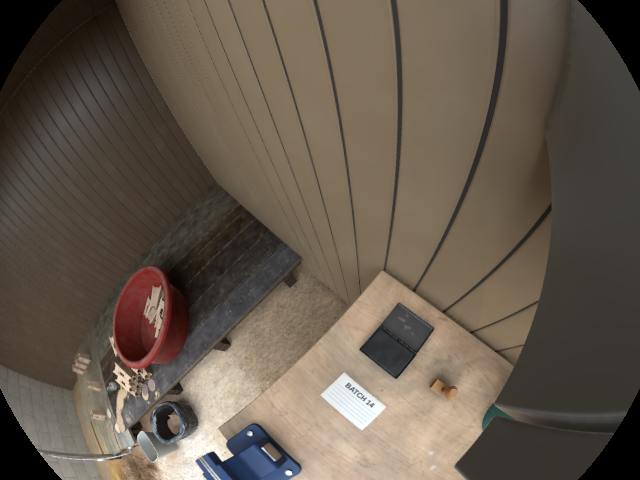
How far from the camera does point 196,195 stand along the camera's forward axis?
76.37 inches

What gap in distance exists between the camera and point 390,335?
42.4 centimetres

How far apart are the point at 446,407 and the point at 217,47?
0.946 m

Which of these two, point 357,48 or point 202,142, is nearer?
point 357,48

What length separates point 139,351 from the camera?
104.6cm

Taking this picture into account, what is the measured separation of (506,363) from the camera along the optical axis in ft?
1.008

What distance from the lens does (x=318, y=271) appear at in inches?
50.20

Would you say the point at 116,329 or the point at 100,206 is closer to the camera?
the point at 116,329

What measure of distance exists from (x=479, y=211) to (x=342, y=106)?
0.740ft

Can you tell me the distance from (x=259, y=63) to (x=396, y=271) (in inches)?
21.26

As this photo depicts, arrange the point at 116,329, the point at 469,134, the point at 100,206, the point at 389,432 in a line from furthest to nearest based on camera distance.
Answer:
1. the point at 100,206
2. the point at 116,329
3. the point at 389,432
4. the point at 469,134

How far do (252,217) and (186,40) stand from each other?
1.349 m

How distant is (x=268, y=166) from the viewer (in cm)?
62.2

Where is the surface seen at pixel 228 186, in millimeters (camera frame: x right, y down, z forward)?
(-746, -436, 1587)

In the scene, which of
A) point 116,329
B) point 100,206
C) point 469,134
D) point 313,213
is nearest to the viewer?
point 469,134

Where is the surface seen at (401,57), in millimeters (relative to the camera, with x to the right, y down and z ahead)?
(80, -179, 143)

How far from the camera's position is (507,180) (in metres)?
0.151

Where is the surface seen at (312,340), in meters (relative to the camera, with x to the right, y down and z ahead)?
(-0.048, 0.648, 1.266)

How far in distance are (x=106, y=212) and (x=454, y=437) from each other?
2.553m

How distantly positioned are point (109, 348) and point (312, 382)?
237.8cm

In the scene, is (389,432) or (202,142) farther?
(202,142)

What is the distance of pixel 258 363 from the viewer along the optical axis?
4.039ft

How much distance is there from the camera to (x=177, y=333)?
3.482 feet
